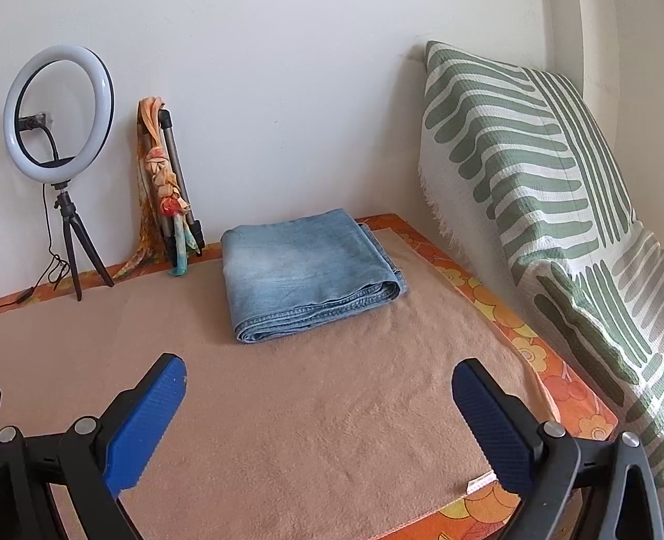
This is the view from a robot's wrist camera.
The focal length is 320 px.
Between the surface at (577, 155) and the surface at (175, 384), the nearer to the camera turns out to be the surface at (175, 384).
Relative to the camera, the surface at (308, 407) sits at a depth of 12.7 inches.
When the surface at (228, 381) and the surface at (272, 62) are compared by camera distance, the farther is the surface at (272, 62).
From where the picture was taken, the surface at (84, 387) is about 12.5 inches away.
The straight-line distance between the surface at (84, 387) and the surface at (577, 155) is 41.3 inches.
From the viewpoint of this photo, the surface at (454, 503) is 8.6 inches away.
